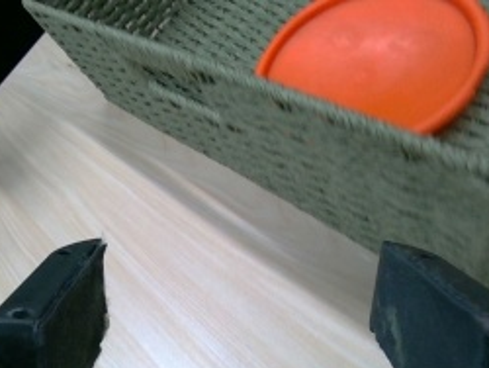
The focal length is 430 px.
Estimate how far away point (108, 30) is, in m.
0.262
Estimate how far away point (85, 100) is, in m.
0.465
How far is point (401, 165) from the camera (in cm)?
15.1
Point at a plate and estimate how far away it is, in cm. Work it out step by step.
Position in the image: (380, 53)
Edges: (257, 67), (488, 67)
Apparent size = 488 - 257 = 231 px
Real size ≈ 14.6 cm
Depth = focal length · real size / apparent size = 430 · 14.6 / 231 = 27.2 cm
